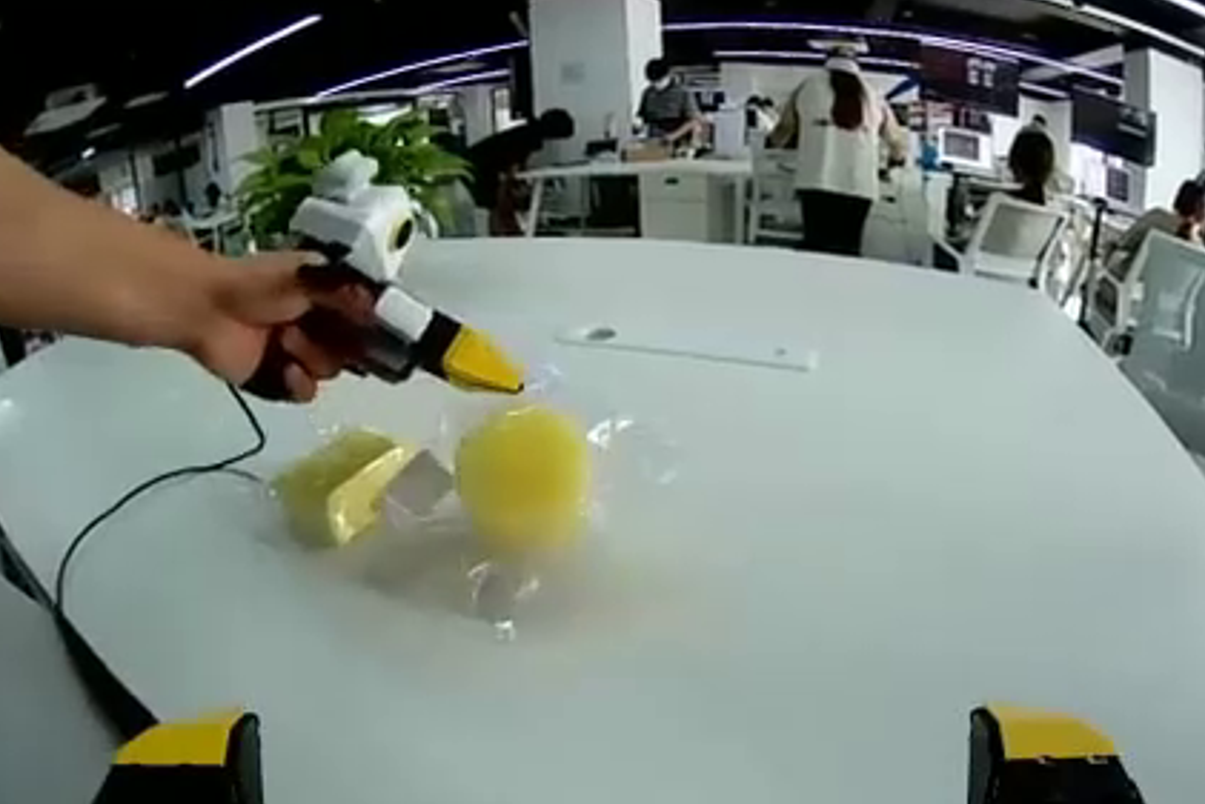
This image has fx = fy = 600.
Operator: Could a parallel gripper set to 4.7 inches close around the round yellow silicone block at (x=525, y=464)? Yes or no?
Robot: yes
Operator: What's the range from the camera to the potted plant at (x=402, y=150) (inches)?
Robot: 30.9 inches
